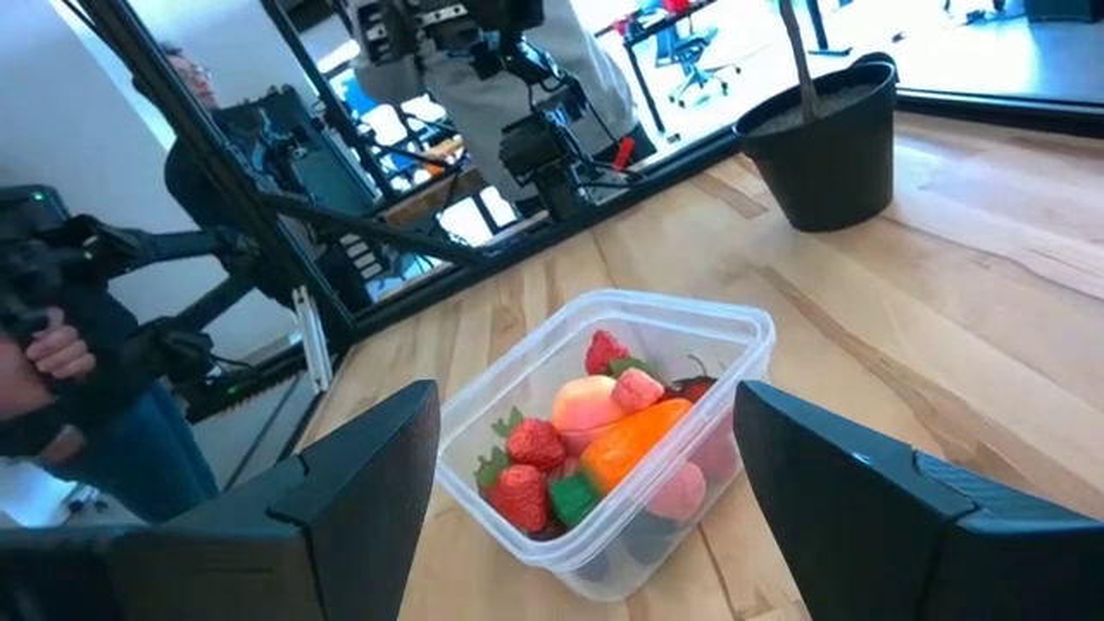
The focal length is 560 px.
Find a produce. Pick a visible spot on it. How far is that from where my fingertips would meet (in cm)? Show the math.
Where the fingertips would meet: at (605, 407), depth ≈ 10.9 cm
Produce: at (608, 423), depth ≈ 30.6 cm
Forward = object depth - fingertip depth = 30.6 - 10.9 = 19.7 cm
Right of the fingertips ≈ 2.0 cm
Down from the fingertips ≈ 4.2 cm
Distance = √(forward² + right² + down²) = √(19.7² + 2.0² + 4.2²) = 20.2 cm
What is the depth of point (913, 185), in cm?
46.0
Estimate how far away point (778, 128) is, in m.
0.480
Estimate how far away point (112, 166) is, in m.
3.410
